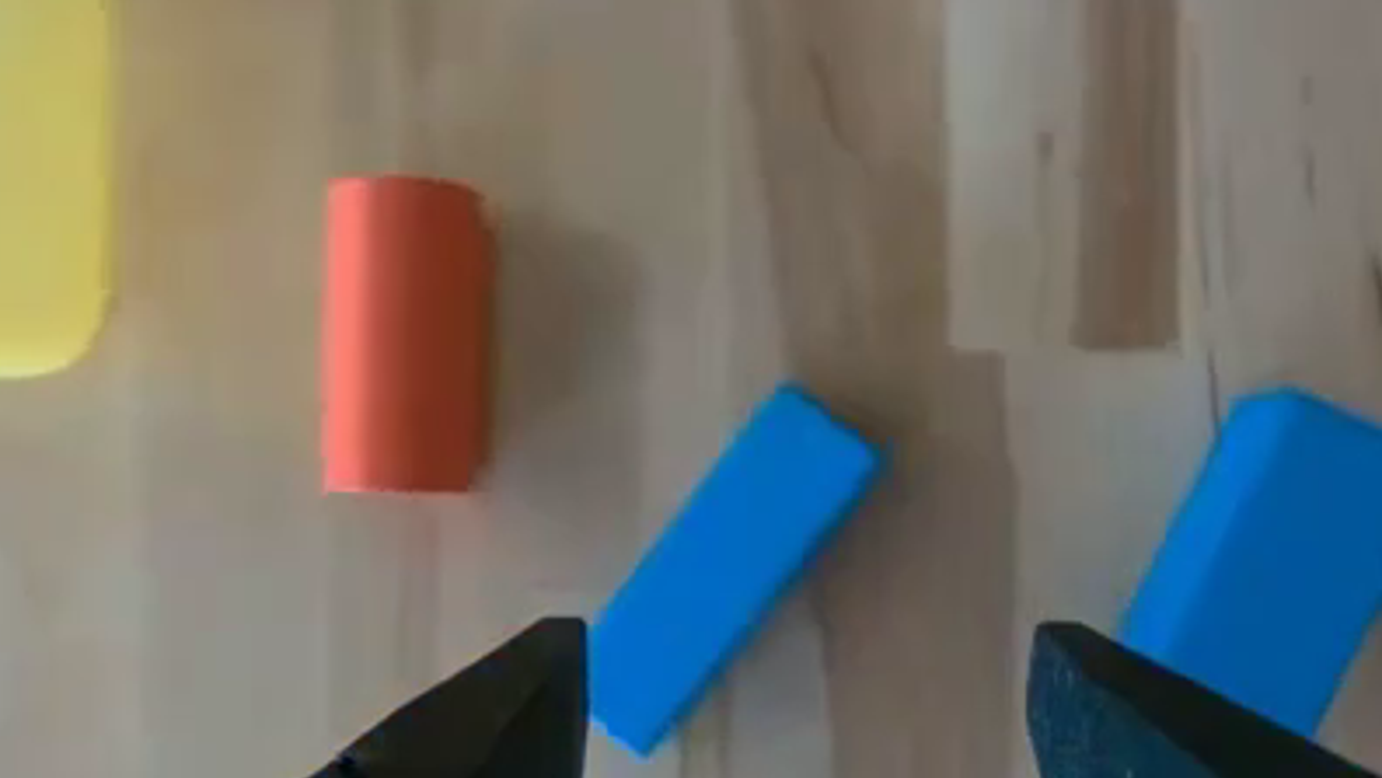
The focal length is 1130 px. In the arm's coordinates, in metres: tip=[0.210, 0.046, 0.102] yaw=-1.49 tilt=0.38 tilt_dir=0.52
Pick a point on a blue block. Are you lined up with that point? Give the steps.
Blue block: pixel (793, 472)
Spot straight below the gripper: (879, 576)
Error right in the image ≈ -0.014 m
Error up in the image ≈ 0.020 m
Image right, in the arm's axes = (cos(yaw), sin(yaw)) = (cos(-1.49), sin(-1.49)) = (0.081, -0.997)
Image up, in the arm's axes = (-sin(yaw), cos(yaw)) = (0.997, 0.081)
Move = error right · image right + error up · image up = -0.014 · (0.081, -0.997) + 0.020 · (0.997, 0.081) = (0.019, 0.016) m
New position = tip + move = (0.210, 0.046) + (0.019, 0.016) = (0.229, 0.062) m
Distance to move = √(0.019² + 0.016²) = 0.025 m
Lined up (within 0.02 m)? 0.025 ≥ 0.02, so no
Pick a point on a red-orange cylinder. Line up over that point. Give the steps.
Red-orange cylinder: pixel (413, 242)
Spot straight below the gripper: (879, 576)
Error right in the image ≈ -0.084 m
Error up in the image ≈ 0.063 m
Image right, in the arm's axes = (cos(yaw), sin(yaw)) = (cos(-1.49), sin(-1.49)) = (0.081, -0.997)
Image up, in the arm's axes = (-sin(yaw), cos(yaw)) = (0.997, 0.081)
Move = error right · image right + error up · image up = -0.084 · (0.081, -0.997) + 0.063 · (0.997, 0.081) = (0.056, 0.089) m
New position = tip + move = (0.210, 0.046) + (0.056, 0.089) = (0.266, 0.135) m
Distance to move = √(0.056² + 0.089²) = 0.105 m
Lined up before the move (within 0.02 m)? 0.105 ≥ 0.02, so no
